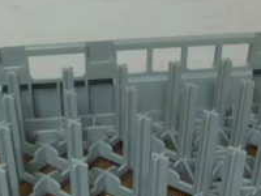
**Question:** Is it the case that the spot at column 21, row 26 lies farther from the camera than the spot at column 92, row 148? (yes/no)
**Answer:** yes

**Question:** If I'm looking through this camera, how far away is the spot at column 50, row 136 in centimetres?
**Answer:** 44.2cm

**Question:** distance from the spot at column 28, row 130 to the spot at column 250, row 141 in centimetres?
**Answer:** 23.7cm

**Question:** What distance is the spot at column 28, row 130 from the camera at in centimetres?
**Answer:** 44.0cm

